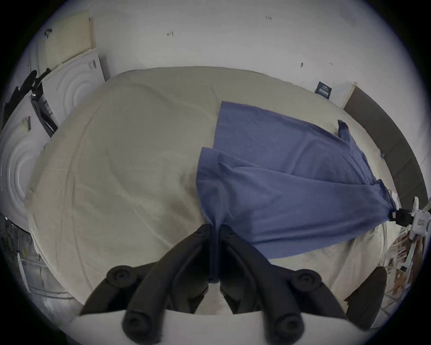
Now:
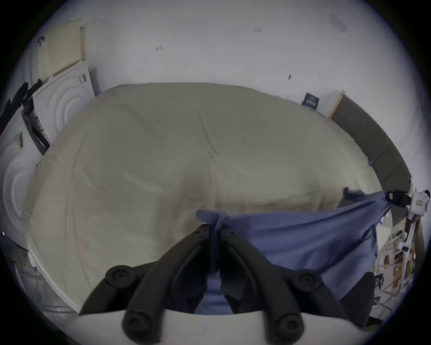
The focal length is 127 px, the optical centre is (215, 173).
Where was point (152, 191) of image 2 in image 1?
[160, 152]
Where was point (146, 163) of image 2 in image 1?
[156, 127]
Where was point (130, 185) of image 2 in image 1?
[137, 147]
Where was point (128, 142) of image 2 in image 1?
[138, 111]
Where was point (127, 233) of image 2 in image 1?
[127, 195]
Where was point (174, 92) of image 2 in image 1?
[186, 73]
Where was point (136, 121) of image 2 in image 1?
[147, 95]
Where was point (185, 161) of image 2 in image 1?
[197, 126]
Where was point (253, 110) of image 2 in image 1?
[266, 90]
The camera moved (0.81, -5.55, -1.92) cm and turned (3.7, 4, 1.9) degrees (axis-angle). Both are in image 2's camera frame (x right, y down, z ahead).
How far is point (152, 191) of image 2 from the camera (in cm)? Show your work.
Match in image 1: (160, 152)
Lens distortion: too large to triangulate
Depth by eye ≈ 22.4 cm
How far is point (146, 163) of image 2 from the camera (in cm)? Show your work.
Match in image 1: (156, 127)
Lens distortion: too large to triangulate
Depth by eye ≈ 26.1 cm
